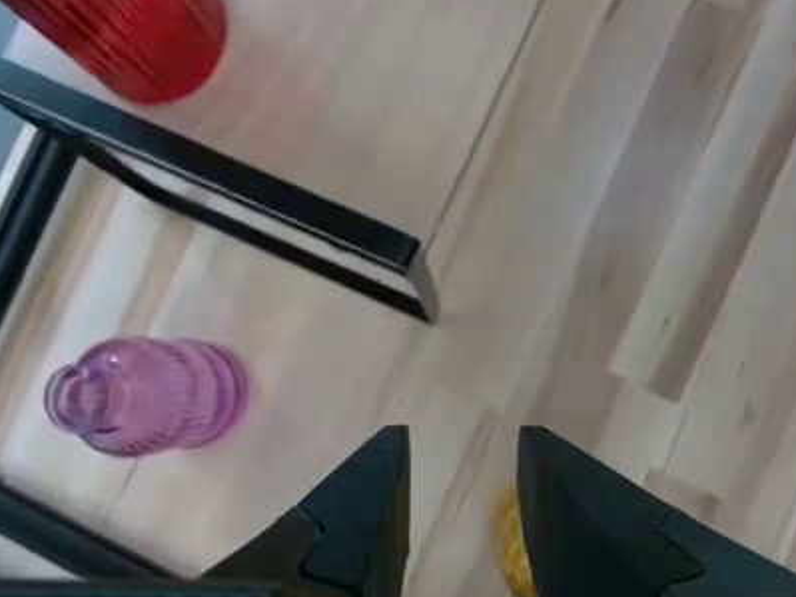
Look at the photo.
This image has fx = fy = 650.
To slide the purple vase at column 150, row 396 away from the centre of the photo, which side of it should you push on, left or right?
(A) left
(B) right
(B)
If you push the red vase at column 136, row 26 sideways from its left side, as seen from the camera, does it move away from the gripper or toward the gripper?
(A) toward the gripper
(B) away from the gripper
(A)
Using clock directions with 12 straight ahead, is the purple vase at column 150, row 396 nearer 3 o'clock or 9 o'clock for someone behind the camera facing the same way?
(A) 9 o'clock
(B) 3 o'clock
(A)
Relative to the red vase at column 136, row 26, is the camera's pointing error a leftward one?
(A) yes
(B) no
(B)
